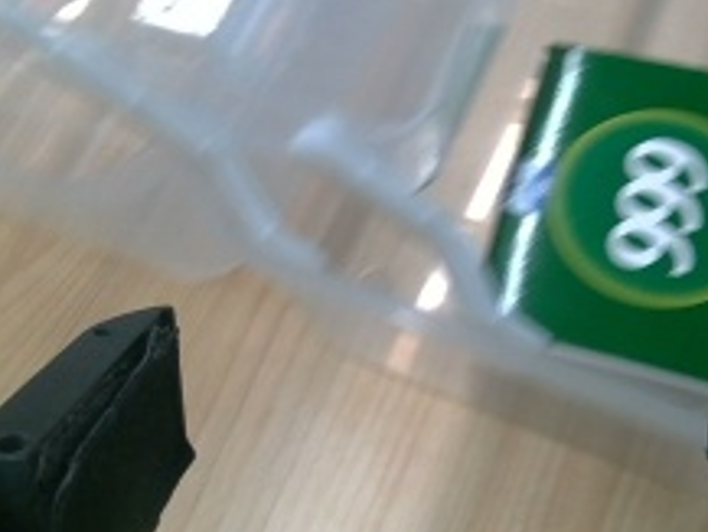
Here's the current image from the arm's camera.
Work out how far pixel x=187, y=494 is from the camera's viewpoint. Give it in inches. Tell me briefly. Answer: Approximately 9.9 in.
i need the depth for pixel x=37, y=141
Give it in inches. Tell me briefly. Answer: 12.5 in from the camera.
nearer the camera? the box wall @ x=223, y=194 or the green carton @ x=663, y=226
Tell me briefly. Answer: The green carton is the nearer one.
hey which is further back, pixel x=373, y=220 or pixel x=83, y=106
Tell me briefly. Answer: Farther: pixel x=83, y=106
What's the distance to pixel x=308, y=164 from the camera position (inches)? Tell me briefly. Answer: It's roughly 11.5 in from the lens.
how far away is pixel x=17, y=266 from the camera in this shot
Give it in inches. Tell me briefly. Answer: Approximately 11.7 in.
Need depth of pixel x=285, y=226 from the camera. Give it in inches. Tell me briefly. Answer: Depth: 11.2 in.
